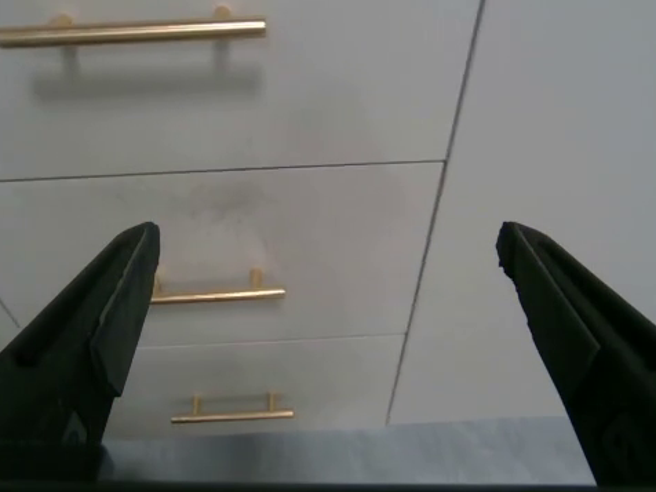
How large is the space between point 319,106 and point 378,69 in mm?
41

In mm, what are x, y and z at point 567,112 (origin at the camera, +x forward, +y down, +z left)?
(292, -85, -151)

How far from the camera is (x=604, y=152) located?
31.7cm

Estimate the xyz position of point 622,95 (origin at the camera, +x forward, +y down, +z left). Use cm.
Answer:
(28.6, -9.3, -18.1)

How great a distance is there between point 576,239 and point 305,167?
0.237m

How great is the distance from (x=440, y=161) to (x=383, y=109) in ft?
0.196

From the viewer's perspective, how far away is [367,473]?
67.5 cm

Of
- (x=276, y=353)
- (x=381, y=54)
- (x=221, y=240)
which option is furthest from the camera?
(x=276, y=353)

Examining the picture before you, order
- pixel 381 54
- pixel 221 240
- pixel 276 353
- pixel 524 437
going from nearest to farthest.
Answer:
pixel 381 54 < pixel 221 240 < pixel 276 353 < pixel 524 437

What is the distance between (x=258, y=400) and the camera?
55.2cm

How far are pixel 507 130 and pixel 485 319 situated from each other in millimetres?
220

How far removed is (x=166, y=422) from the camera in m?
0.586

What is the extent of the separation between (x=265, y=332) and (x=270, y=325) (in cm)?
1.3

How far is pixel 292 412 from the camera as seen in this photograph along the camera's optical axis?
1.752ft

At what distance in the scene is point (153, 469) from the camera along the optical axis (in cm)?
67.7

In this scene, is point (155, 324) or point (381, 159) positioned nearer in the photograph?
point (381, 159)

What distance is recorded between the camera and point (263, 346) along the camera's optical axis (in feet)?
1.524

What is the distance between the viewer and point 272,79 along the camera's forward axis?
0.850ft

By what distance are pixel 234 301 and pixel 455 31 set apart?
0.277 metres

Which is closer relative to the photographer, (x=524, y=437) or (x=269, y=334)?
(x=269, y=334)

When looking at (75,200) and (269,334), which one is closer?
(75,200)

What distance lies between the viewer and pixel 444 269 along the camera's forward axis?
39.6 cm

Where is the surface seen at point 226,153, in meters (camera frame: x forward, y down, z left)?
(0.293, -0.061, 0.067)
